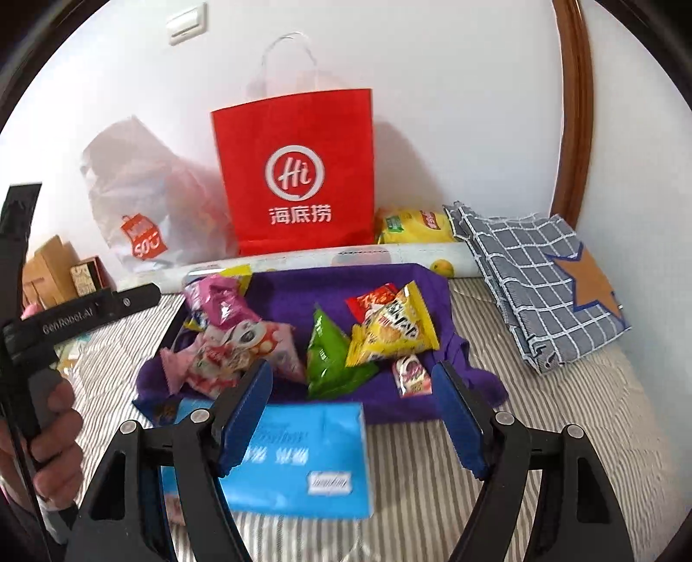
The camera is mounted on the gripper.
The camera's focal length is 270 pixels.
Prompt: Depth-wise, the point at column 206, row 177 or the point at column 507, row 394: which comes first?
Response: The point at column 507, row 394.

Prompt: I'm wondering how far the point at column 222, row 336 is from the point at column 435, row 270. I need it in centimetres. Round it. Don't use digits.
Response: Twenty-nine centimetres.

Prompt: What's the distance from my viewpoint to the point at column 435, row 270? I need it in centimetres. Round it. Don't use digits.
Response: Thirty-seven centimetres.

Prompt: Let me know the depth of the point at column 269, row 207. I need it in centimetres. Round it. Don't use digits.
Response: Thirty-seven centimetres.

